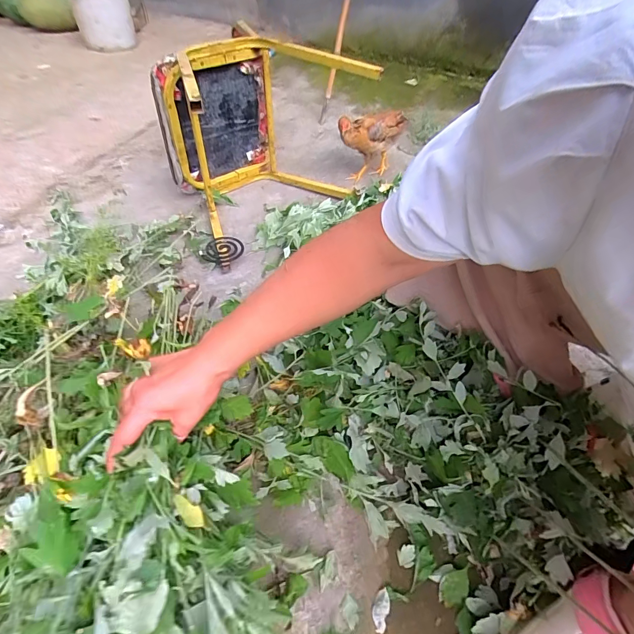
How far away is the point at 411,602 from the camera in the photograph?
1.542ft

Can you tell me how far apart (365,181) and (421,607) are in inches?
38.99

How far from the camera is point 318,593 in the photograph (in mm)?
477

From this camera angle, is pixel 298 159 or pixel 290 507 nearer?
pixel 290 507

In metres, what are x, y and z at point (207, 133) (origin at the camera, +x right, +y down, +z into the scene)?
(-0.273, -0.457, 0.917)

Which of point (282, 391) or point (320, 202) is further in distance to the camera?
point (320, 202)

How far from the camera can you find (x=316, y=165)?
113.2cm

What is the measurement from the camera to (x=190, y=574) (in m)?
0.312

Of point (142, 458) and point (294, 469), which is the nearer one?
point (142, 458)

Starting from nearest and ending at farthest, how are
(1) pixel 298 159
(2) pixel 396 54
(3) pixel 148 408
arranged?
(3) pixel 148 408 < (1) pixel 298 159 < (2) pixel 396 54

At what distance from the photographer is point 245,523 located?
0.406 meters

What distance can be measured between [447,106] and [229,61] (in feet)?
3.307

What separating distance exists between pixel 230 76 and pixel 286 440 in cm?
80.9

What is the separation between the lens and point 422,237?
0.934 ft

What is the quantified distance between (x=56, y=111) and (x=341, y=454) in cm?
138.6

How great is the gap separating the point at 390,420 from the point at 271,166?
0.796 m

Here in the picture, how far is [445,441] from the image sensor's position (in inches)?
21.21

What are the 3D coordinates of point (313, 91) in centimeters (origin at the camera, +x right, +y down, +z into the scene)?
(-1.4, -92.5, 150.5)

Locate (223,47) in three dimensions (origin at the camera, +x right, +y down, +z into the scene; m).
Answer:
(-0.202, -0.582, 0.791)

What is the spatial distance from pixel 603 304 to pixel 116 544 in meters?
0.409

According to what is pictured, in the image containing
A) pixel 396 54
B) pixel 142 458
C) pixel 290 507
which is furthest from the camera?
pixel 396 54

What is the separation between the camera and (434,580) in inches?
19.05

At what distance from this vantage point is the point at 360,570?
493mm
